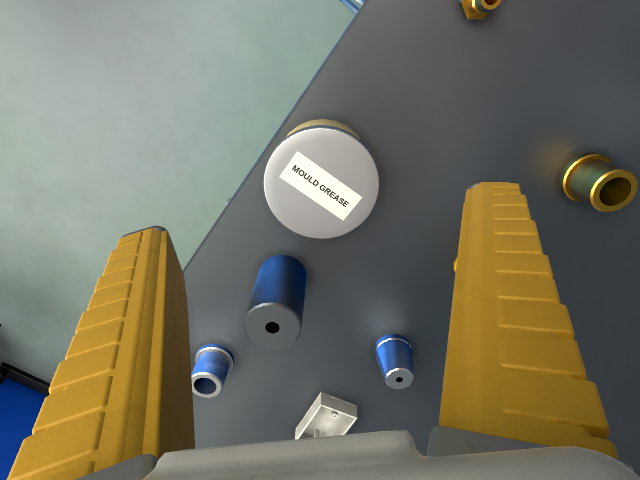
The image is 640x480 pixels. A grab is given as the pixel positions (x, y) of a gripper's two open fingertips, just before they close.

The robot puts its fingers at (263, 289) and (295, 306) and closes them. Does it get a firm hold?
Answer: No

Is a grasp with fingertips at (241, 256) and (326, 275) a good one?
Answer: No

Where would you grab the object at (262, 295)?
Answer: [[236, 293], [318, 308]]

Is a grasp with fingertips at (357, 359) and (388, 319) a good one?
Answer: No

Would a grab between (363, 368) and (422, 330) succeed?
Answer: Yes

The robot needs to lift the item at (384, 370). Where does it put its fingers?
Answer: [[363, 356], [421, 345]]

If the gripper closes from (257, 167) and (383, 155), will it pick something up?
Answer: Yes

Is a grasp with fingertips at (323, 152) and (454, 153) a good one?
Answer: No

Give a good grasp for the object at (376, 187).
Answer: [[256, 168], [385, 176]]

